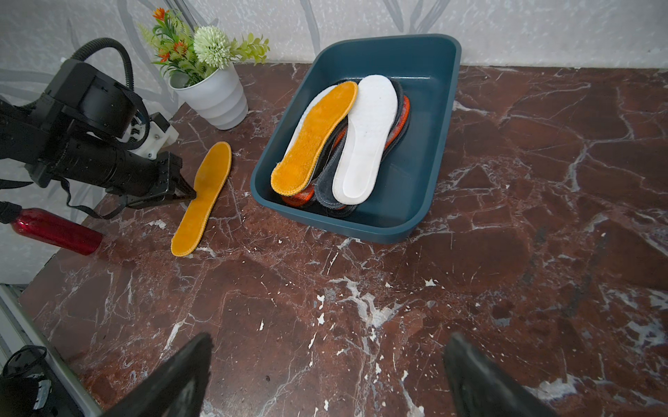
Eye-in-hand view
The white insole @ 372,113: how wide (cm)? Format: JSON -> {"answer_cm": 5.9}
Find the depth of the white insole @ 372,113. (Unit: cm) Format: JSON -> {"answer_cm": 37.2}
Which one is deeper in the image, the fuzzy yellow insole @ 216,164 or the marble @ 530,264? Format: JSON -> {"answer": "fuzzy yellow insole"}
